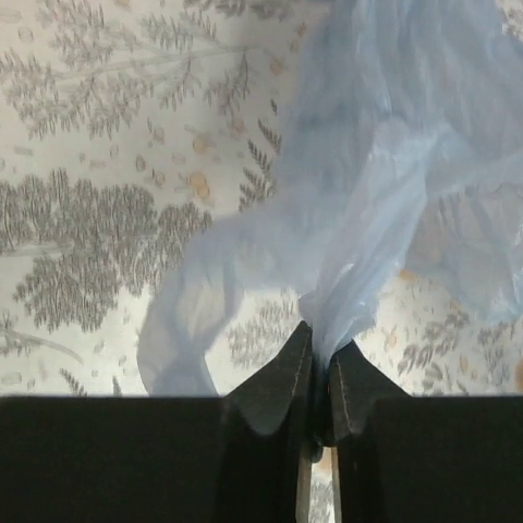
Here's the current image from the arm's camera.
Which direction, left or right, aligns the end effector with the pale floral-print cloth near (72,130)?
A. left
B. right
A
How much reach is still needed along the approach axis to get level with the pale floral-print cloth?
A. 5.7 inches
B. 11.2 inches
C. 2.9 inches
A
